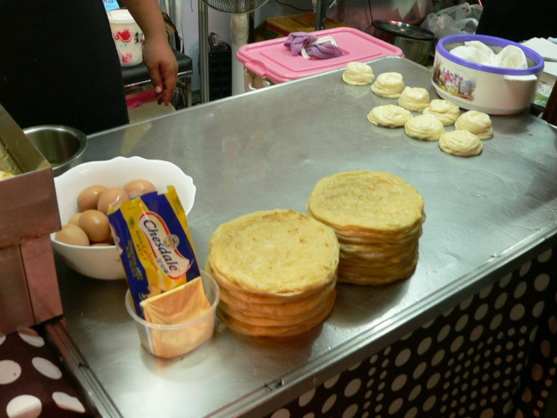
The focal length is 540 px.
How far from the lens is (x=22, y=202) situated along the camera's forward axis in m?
0.71

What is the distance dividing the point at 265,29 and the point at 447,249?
2860 millimetres

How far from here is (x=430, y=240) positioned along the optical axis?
42.7 inches

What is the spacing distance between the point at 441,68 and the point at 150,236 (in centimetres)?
121

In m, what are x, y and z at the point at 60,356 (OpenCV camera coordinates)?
(-0.33, 0.22, 0.81)

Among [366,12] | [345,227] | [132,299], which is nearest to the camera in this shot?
[132,299]

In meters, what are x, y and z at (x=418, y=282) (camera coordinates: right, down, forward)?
(0.26, 0.14, 0.98)

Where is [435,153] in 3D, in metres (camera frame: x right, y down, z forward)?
(0.41, -0.15, 1.40)

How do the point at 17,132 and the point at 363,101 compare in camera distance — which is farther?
the point at 363,101

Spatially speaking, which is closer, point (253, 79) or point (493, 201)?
point (493, 201)

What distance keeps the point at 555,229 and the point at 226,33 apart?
3.18 m

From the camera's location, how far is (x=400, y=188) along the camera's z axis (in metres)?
1.04

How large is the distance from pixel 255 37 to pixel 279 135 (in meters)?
2.48

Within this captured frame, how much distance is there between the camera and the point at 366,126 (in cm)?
151

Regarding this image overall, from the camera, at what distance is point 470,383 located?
134 cm

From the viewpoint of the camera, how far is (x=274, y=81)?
6.03 ft

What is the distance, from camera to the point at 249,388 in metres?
0.77

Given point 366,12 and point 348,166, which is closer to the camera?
point 348,166

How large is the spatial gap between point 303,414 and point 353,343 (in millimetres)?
166

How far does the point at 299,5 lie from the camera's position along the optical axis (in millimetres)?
3977

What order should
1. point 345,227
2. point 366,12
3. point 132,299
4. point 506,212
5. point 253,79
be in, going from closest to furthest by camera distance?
point 132,299
point 345,227
point 506,212
point 253,79
point 366,12

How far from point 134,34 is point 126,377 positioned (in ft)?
7.30

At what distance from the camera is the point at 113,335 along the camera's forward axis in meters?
0.85
